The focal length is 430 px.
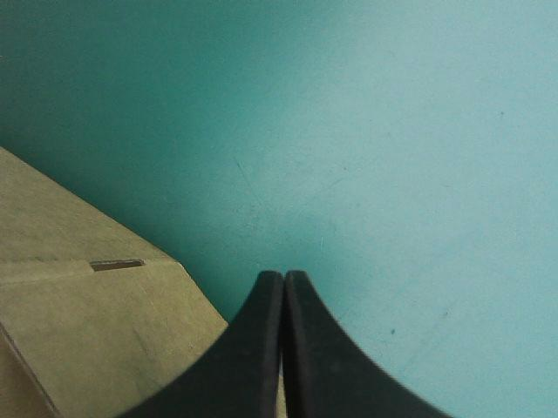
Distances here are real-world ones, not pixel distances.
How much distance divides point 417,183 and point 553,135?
0.10 metres

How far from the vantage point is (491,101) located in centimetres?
31.6

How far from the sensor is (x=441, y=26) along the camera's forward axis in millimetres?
324

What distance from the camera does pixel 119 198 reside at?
31.2 cm

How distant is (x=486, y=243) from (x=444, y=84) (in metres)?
0.12

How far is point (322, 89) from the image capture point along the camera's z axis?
321mm

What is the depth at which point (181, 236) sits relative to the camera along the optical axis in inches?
12.11

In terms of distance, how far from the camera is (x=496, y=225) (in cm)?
30.5

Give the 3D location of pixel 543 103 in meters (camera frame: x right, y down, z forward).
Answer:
(0.191, -0.062, 0.313)

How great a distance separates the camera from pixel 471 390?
0.29m

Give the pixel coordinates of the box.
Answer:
[87,331]

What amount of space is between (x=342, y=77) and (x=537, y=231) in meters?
0.17

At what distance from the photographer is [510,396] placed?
289 mm

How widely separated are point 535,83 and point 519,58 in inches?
0.85

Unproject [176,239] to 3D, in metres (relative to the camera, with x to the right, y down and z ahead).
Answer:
(-0.072, 0.036, 0.307)
